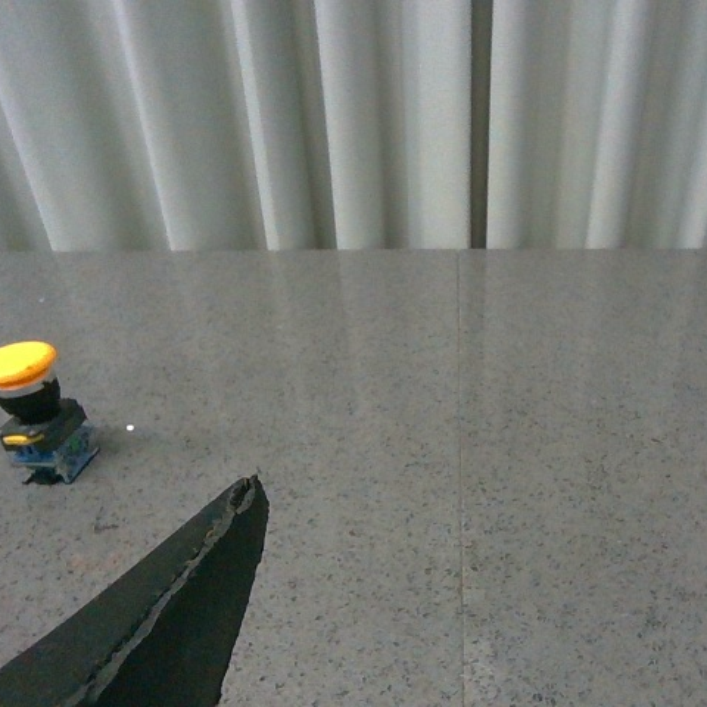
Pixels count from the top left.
For the fingers to line up with the yellow cap at column 11, row 367, the hand should shift 9.3 inches left.
Seen from the camera, the yellow cap at column 11, row 367 lies at a depth of 12.2 inches.
